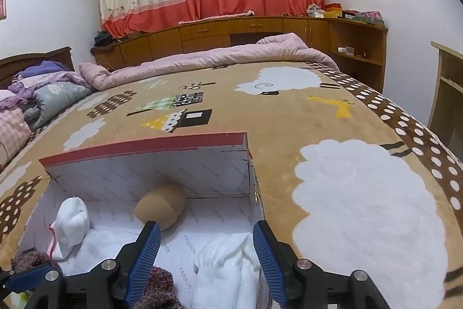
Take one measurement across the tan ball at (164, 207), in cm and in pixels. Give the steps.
Real size ≈ 4.0 cm
Edges: (148, 191), (177, 220)
Size in the image = √((177 - 148)² + (220 - 191)²) = 41 px
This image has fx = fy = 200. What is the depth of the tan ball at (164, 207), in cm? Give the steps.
Distance from the camera = focal length · real size / size in the image = 200 · 4.0 / 41 = 19.5 cm
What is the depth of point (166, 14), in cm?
192.7
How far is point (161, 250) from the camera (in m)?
0.190
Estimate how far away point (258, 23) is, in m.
1.701
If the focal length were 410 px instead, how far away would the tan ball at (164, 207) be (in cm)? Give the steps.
Distance from the camera = focal length · real size / size in the image = 410 · 4.0 / 41 = 40.0 cm
